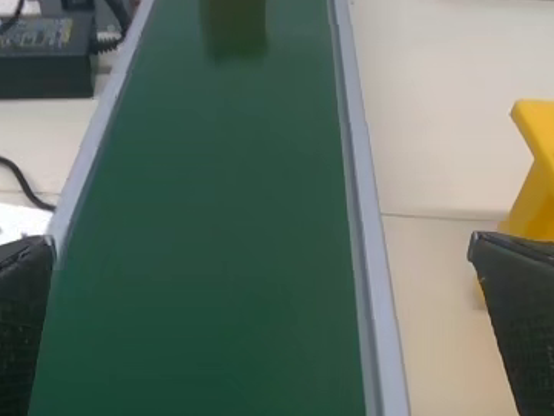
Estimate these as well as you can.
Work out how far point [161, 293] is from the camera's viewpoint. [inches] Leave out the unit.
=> 6.2
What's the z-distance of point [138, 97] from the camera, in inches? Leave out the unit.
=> 8.8
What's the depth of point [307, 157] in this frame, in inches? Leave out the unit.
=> 8.1
